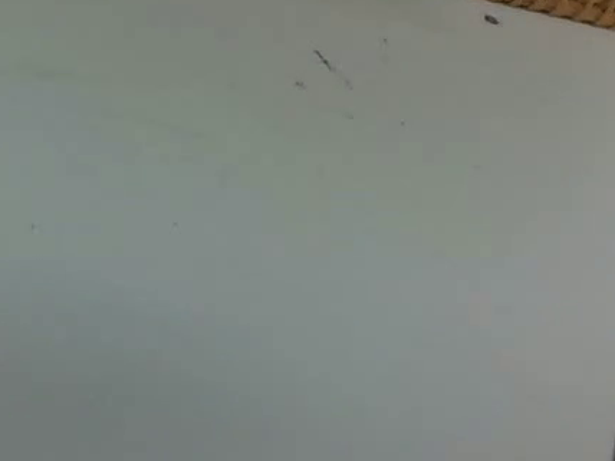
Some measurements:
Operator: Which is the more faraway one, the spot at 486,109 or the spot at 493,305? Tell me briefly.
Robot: The spot at 486,109 is further away.
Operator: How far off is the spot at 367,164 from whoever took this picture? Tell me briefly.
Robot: 301 mm.
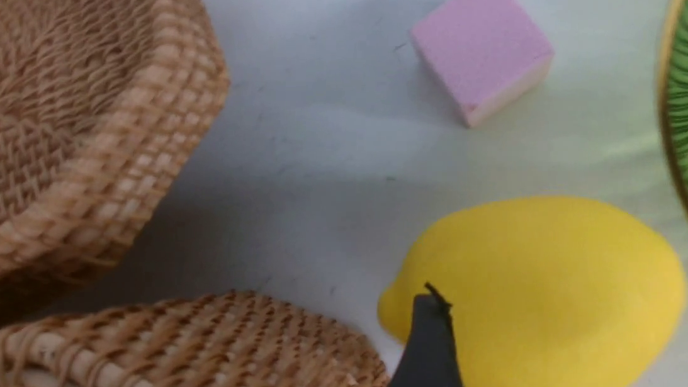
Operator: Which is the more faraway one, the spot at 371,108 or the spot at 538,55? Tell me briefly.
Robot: The spot at 371,108 is further away.
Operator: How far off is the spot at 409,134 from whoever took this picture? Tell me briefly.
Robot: 225 mm.
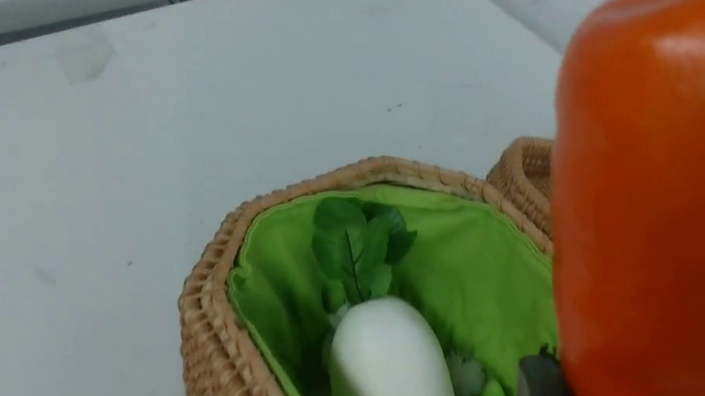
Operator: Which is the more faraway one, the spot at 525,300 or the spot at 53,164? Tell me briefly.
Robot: The spot at 53,164 is further away.
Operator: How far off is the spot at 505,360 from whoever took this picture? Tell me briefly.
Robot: 363 mm.
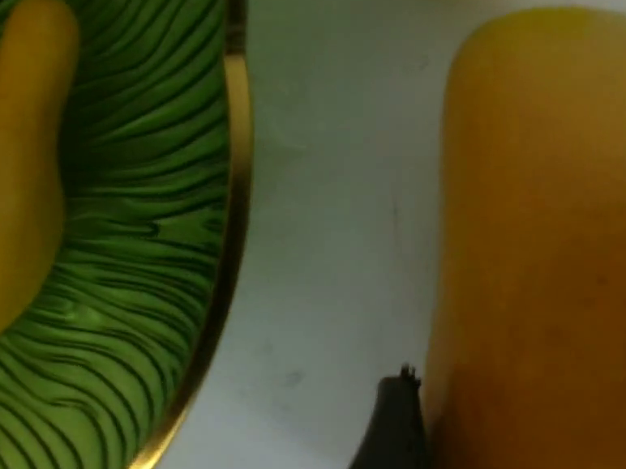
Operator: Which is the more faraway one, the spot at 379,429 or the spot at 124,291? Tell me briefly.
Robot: The spot at 124,291 is further away.
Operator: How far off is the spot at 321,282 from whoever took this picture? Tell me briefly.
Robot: 156 mm.
